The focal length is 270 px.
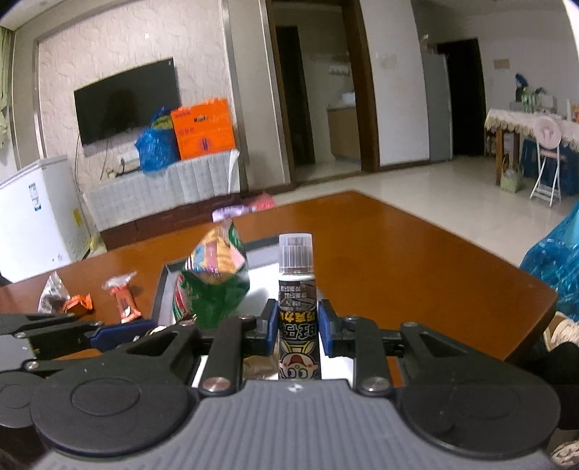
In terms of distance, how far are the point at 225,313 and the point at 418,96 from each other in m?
3.354

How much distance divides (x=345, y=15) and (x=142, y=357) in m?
3.350

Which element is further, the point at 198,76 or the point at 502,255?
the point at 198,76

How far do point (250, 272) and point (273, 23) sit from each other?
2.501m

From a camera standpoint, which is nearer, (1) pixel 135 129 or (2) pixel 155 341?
(2) pixel 155 341

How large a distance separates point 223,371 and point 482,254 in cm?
41.0

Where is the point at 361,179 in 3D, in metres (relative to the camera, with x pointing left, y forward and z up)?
(-0.680, 2.646, 0.620)

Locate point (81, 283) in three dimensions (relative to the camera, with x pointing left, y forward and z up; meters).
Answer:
(0.434, 0.418, -0.088)

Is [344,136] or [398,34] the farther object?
[344,136]

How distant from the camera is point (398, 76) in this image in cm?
246.1

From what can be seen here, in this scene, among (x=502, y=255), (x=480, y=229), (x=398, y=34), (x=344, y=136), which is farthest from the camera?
(x=344, y=136)

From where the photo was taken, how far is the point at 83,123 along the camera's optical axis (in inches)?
63.31

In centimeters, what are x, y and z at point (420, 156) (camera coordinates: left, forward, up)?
(-155.0, 294.6, 103.4)

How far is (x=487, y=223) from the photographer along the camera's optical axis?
1.416 m

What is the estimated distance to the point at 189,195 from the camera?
72.70 inches

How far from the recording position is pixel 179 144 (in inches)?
67.45

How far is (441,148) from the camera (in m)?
3.025

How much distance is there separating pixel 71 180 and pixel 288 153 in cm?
202.6

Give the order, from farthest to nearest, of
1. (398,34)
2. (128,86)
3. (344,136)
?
(344,136) → (398,34) → (128,86)

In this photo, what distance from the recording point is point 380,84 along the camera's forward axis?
2437 millimetres

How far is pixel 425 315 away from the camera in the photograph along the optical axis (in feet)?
0.849

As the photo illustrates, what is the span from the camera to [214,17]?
66.41 inches

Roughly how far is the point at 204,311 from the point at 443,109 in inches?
146.97
